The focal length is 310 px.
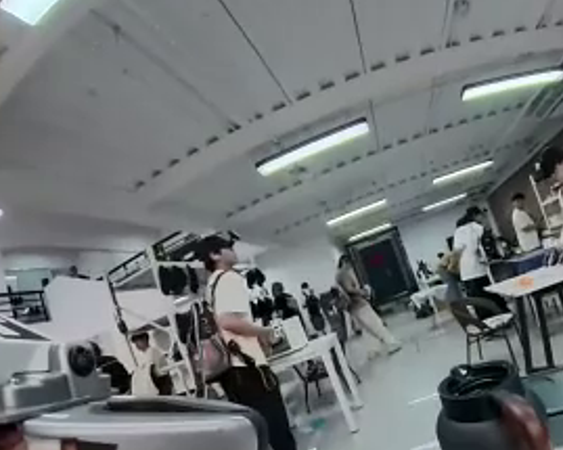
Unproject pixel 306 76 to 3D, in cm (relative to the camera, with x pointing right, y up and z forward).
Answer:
(17.3, 127.6, 276.6)

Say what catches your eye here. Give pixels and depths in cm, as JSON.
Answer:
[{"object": "cup", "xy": [492, 425], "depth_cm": 22.2}]

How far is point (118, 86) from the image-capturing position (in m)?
2.253

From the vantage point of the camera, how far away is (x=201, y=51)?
222.8cm

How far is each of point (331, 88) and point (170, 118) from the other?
1416 millimetres

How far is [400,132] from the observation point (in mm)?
4076

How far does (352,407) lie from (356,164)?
3.420 metres

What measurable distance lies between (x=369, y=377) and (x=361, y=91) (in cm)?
303.0

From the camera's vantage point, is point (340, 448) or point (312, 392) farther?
point (312, 392)

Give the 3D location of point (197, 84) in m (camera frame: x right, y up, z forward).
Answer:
(-0.656, 1.079, 2.532)

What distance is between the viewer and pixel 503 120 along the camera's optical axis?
4.080 m

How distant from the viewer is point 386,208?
502.2 centimetres

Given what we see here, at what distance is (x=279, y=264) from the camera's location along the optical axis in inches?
208.13

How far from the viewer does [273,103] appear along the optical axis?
3020 mm

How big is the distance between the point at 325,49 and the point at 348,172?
2508mm

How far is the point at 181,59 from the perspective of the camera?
224.1 cm

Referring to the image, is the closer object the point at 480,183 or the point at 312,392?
the point at 312,392

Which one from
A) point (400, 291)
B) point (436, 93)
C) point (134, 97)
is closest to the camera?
point (134, 97)
